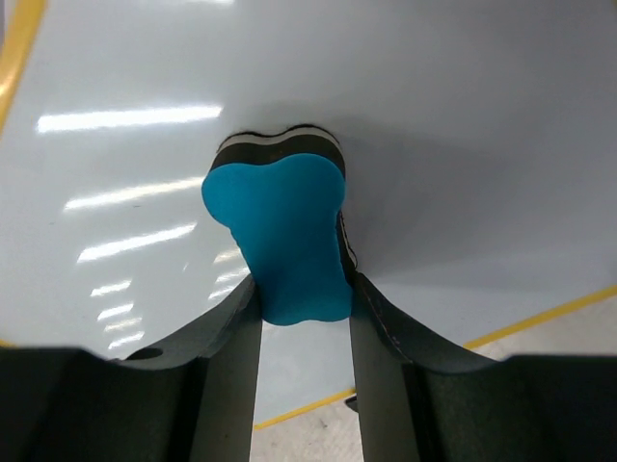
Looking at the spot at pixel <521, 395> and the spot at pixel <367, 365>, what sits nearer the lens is the spot at pixel <521, 395>.
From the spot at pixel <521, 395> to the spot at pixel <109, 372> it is 4.2 centimeters.
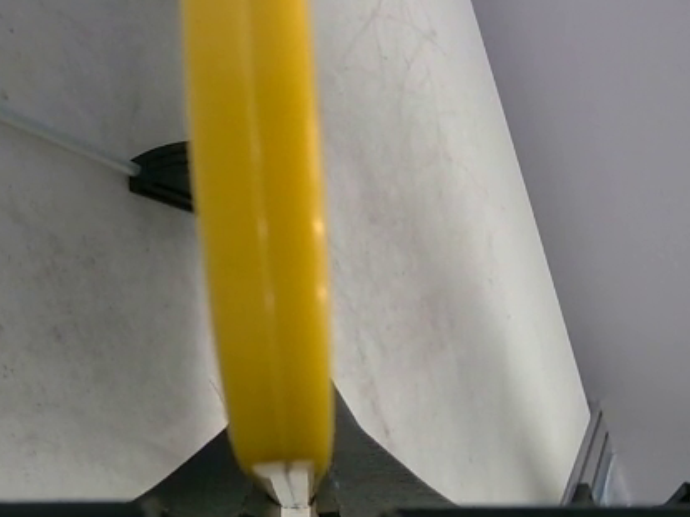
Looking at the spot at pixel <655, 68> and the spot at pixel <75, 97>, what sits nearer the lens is the spot at pixel <75, 97>.
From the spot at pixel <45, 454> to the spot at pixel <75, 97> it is 12.4 centimeters.
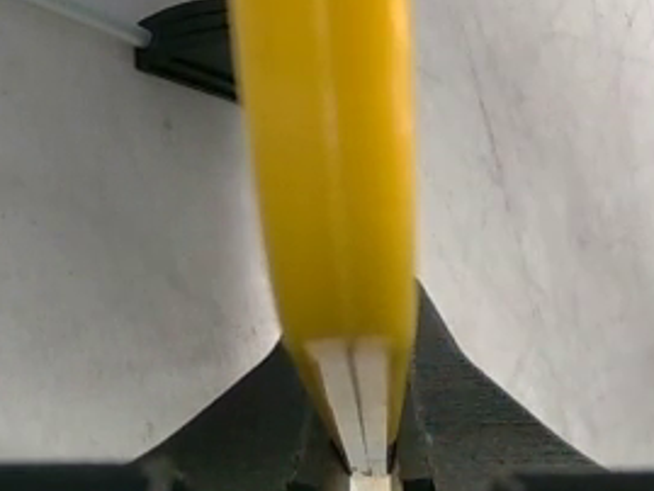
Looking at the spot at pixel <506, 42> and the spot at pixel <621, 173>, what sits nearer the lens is the spot at pixel <506, 42>.
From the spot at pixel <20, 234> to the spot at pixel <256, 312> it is 7.1 centimeters.
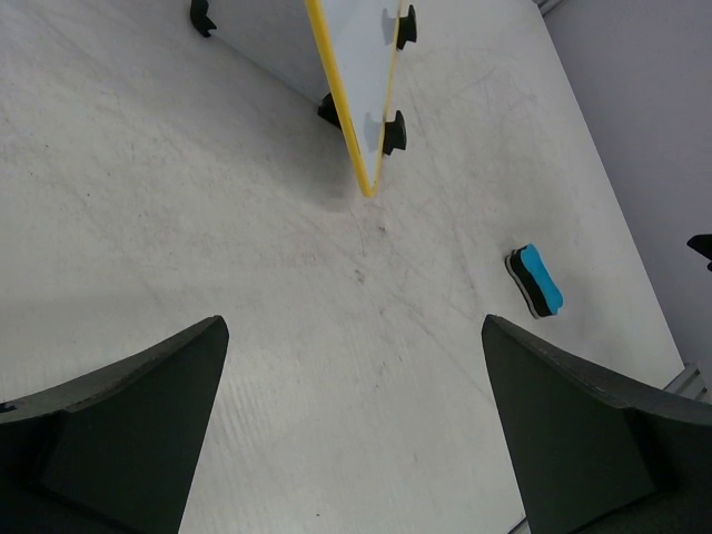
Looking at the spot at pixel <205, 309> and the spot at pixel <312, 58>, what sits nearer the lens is the spot at pixel <205, 309>.
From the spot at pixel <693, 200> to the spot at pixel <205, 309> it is 81.2 centimeters.
